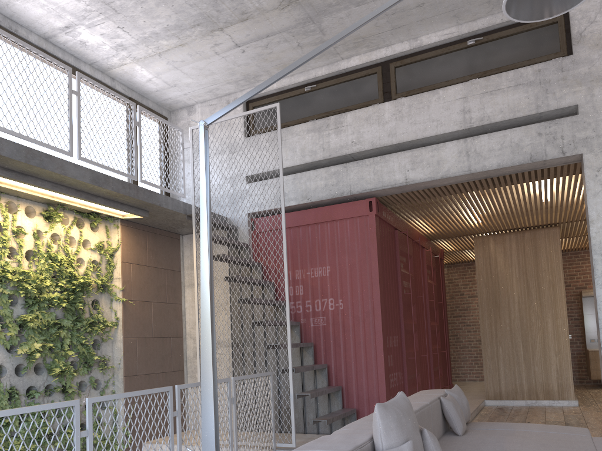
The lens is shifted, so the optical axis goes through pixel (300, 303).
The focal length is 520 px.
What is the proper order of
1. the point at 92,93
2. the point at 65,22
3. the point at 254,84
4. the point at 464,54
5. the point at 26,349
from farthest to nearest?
the point at 254,84, the point at 92,93, the point at 464,54, the point at 65,22, the point at 26,349

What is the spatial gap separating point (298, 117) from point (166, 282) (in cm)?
305

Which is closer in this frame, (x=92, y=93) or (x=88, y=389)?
(x=88, y=389)

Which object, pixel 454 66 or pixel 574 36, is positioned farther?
pixel 454 66

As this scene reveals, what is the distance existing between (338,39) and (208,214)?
127cm

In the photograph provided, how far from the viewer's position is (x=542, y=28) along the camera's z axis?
19.7ft

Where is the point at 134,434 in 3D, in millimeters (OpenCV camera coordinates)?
(-2181, 1732, 6770)

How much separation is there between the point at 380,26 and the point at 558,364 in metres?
6.42

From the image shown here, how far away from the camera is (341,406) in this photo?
266 inches

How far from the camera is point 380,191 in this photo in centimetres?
676

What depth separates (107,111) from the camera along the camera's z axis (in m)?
7.07

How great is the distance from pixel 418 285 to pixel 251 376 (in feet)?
14.1

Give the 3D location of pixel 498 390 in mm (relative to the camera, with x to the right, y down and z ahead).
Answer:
(3659, 1618, 9564)

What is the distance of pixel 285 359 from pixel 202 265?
4.16 metres

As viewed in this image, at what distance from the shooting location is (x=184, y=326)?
25.9 ft

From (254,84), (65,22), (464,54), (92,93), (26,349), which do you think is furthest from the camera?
(254,84)

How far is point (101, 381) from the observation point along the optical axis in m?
6.57

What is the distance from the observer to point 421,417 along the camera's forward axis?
12.5 feet

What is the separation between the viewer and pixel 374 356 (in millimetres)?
6721

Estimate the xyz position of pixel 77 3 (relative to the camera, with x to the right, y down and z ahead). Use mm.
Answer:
(-2432, -3263, 5604)

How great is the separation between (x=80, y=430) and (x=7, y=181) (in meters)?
3.04

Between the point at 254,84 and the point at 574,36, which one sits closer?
the point at 574,36

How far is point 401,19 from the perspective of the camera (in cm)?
616
